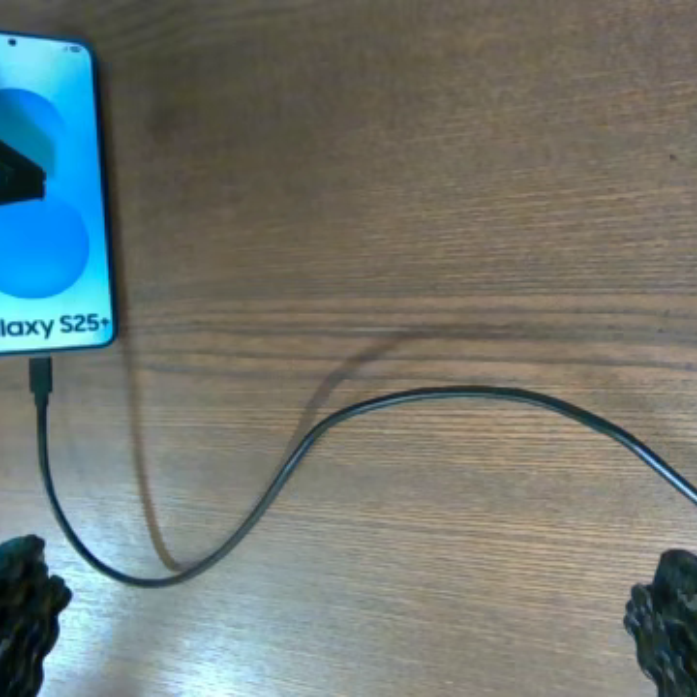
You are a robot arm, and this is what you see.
The phone seen at (x=26, y=250), left of the hand or right of it?
1) right
2) left
2) left

how far do I still have to push forward to be even with the phone seen at (x=26, y=250)
1) 233 mm
2) 496 mm
1) 233 mm

